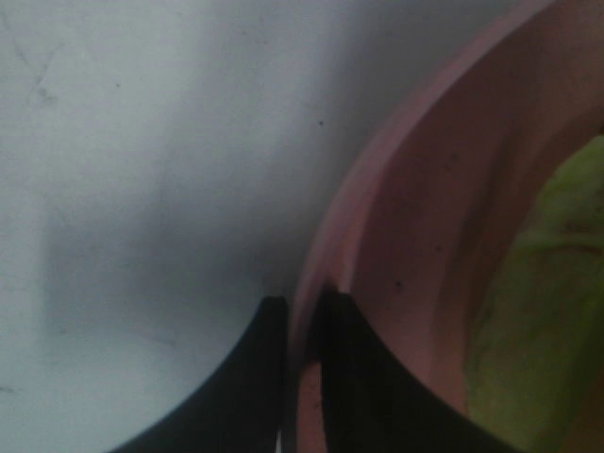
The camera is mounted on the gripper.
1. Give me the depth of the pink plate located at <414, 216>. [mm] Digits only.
123
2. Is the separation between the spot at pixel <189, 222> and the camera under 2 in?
no
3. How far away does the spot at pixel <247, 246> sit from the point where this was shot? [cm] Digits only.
11.8
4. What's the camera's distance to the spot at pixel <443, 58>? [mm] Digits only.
111
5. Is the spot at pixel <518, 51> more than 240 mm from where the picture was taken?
no
